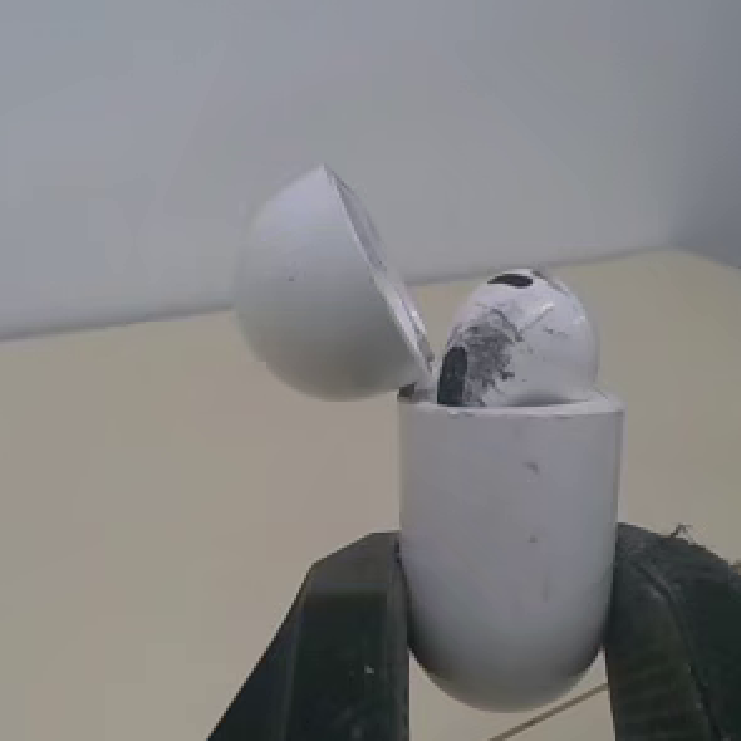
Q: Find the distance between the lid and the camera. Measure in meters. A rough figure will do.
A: 0.08
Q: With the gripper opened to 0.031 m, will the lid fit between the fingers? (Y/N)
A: Y
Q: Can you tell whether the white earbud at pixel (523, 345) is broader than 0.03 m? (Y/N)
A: N
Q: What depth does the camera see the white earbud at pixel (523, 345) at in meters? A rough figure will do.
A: 0.08
